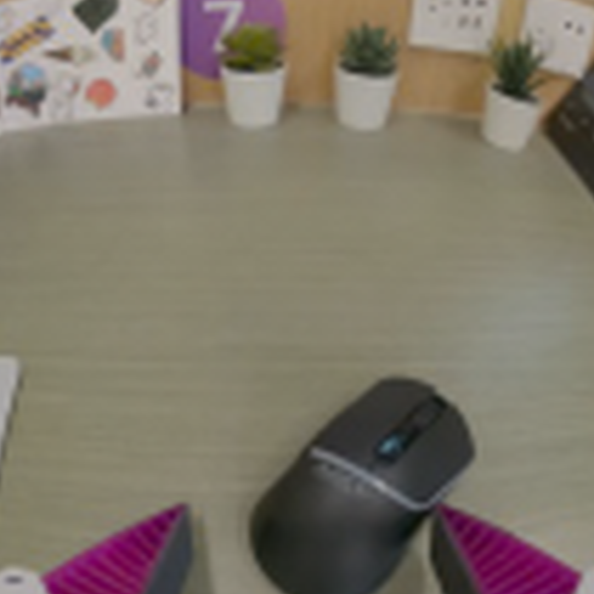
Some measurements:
From the viewpoint of this photo, point (591, 438) is 22.4 cm away.
Of point (166, 495) and point (308, 387), the camera is closer to point (166, 495).
Point (330, 410) lies at roughly 23.5 cm from the camera.
The camera is separated from point (540, 342) by 27.0 cm.
In this photo, of point (291, 206) and point (206, 14), the one closer to the camera is point (291, 206).
